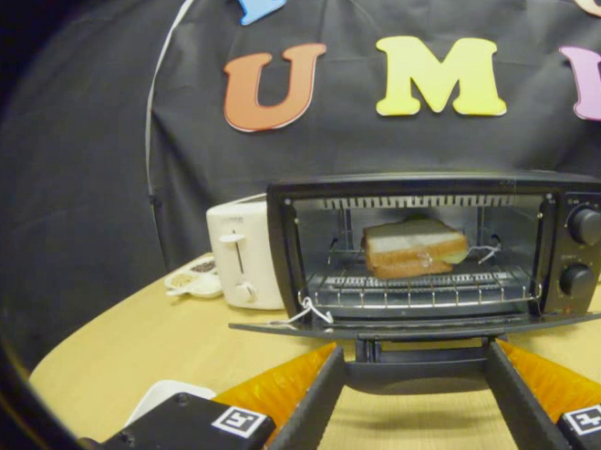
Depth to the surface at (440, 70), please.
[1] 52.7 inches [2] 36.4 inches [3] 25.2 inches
3
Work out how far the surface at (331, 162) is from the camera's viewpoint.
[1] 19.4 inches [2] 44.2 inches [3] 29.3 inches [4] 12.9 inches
3
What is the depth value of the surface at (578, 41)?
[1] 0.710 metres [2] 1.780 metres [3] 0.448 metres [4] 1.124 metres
3
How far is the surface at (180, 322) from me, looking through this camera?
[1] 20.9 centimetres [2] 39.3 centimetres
2
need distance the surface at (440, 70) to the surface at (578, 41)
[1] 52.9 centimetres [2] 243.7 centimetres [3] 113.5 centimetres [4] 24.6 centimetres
1
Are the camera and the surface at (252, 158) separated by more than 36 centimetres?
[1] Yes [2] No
1
